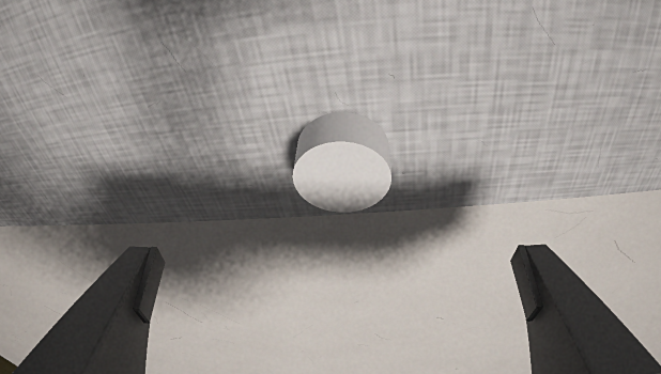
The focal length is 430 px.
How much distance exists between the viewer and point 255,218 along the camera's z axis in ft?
0.530

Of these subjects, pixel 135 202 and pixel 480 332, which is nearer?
pixel 135 202

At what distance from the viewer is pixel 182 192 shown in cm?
15.3

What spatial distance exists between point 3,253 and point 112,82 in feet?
0.564

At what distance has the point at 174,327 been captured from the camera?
245mm

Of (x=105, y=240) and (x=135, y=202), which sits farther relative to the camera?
(x=105, y=240)

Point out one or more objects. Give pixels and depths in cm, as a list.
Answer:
- cap [342, 162]: 12.0 cm

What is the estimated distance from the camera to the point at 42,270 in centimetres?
21.3

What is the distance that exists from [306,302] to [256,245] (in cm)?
5.1

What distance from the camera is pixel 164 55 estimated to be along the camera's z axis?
112mm

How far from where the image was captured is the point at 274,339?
0.244m

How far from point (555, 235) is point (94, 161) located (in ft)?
0.614

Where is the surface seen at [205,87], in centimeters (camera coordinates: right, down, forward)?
(-3.7, -2.9, 12.0)

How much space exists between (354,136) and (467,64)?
1.47 inches

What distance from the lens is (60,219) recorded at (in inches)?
6.76

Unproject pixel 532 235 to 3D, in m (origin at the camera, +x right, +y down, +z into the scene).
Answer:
(0.084, 0.020, 0.164)

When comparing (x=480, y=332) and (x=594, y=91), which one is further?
(x=480, y=332)

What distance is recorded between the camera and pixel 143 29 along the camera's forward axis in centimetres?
10.6
